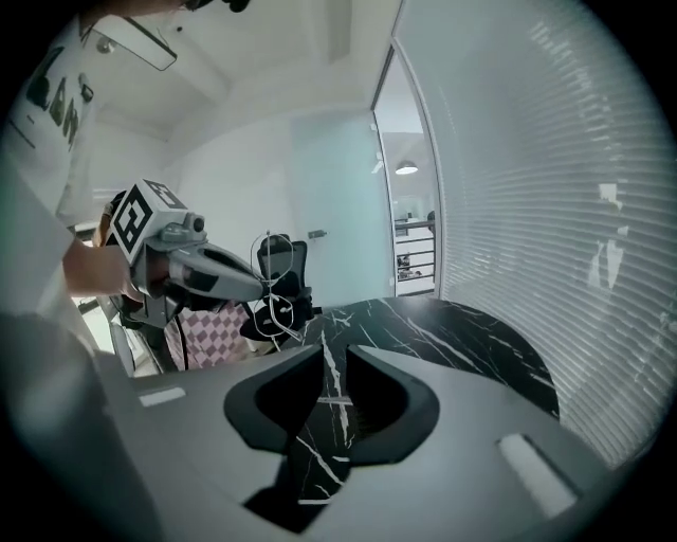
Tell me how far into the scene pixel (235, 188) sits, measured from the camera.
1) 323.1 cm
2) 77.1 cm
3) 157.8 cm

3) 157.8 cm

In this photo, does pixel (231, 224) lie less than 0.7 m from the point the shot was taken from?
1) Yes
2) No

2) No

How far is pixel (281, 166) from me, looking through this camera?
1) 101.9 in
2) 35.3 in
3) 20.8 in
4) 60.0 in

4) 60.0 in

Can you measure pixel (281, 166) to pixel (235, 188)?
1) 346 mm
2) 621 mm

2) 621 mm

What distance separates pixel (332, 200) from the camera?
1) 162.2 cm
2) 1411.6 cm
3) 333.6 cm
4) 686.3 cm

1) 162.2 cm

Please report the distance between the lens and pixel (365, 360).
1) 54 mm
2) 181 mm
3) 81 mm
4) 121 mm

3) 81 mm

